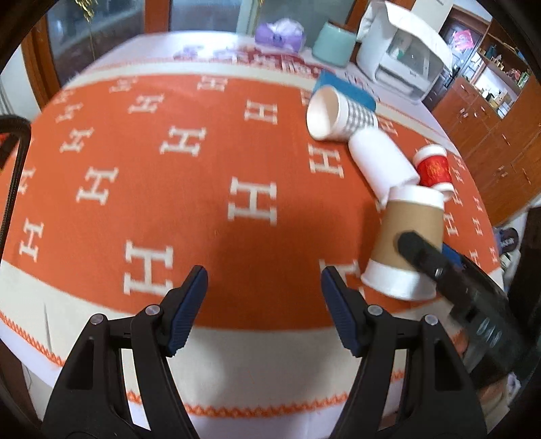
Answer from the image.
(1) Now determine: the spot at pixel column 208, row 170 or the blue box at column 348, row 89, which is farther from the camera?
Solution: the blue box at column 348, row 89
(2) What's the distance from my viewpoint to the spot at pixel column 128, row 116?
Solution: 23.2 centimeters
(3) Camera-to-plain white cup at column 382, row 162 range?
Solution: 21.6 centimeters
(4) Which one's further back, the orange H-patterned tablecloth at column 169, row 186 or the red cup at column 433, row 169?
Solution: the red cup
